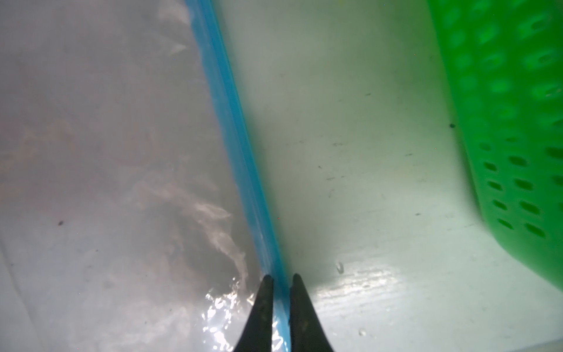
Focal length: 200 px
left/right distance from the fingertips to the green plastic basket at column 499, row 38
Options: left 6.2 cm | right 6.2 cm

right 6.2 cm

